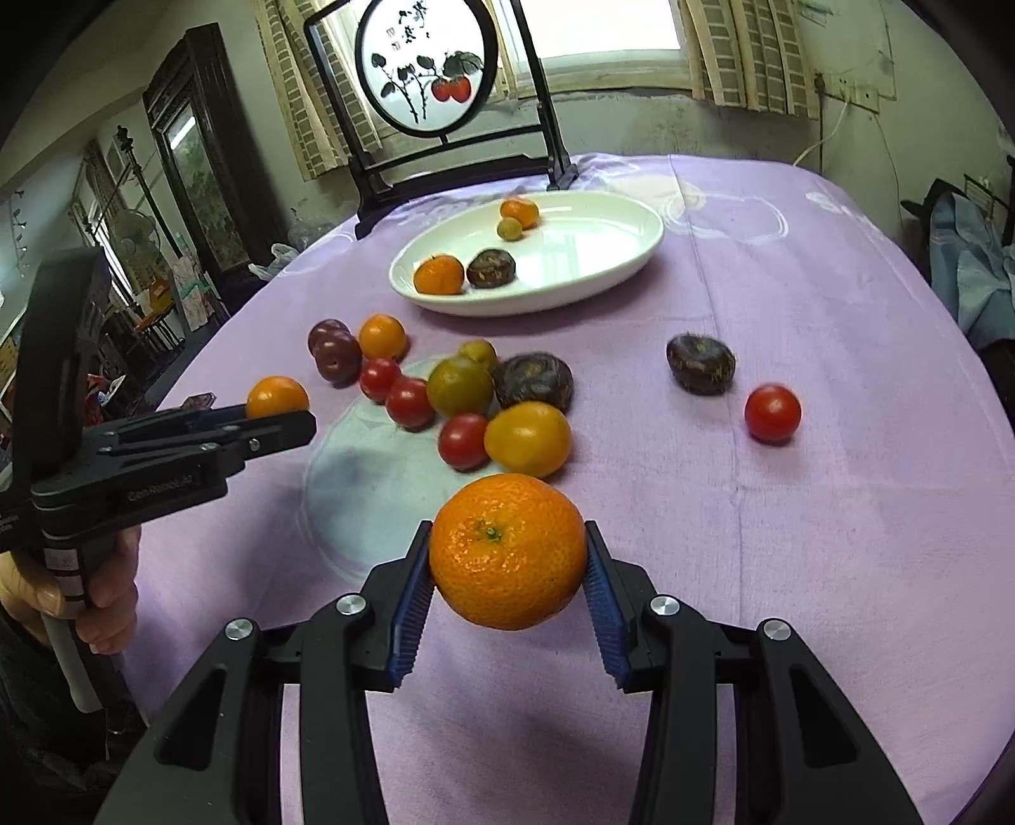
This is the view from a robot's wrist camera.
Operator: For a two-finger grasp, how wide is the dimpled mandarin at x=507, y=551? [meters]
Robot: Approximately 0.042 m
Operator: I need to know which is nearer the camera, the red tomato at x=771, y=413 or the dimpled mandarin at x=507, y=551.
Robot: The dimpled mandarin
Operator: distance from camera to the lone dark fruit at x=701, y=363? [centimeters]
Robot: Approximately 19.3 cm
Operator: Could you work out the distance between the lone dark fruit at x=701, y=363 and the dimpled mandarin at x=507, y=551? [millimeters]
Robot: Approximately 160 mm
